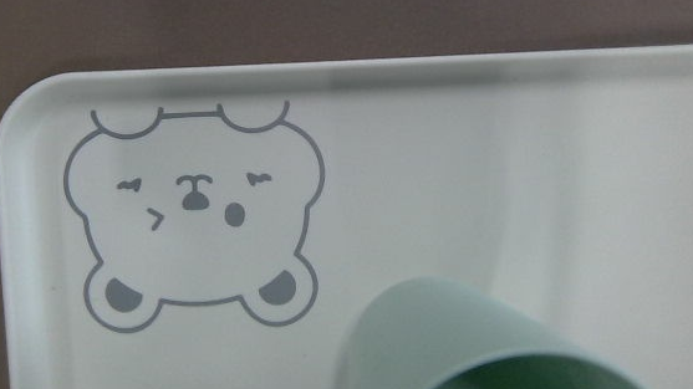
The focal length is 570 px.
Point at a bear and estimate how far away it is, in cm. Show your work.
Pixel: (194, 214)
Opposite edges: (79, 222), (310, 212)
Apparent span = sqrt((310 - 79)^2 + (222 - 212)^2) = 231 px
Physical span: about 9.2 cm
Depth = focal length * physical span / apparent span = 570 * 9.2 / 231 = 22.7 cm
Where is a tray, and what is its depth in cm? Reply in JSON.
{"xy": [51, 343], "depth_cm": 23.0}
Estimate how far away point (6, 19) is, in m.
0.227
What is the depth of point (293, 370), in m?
0.232
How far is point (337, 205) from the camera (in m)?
0.228
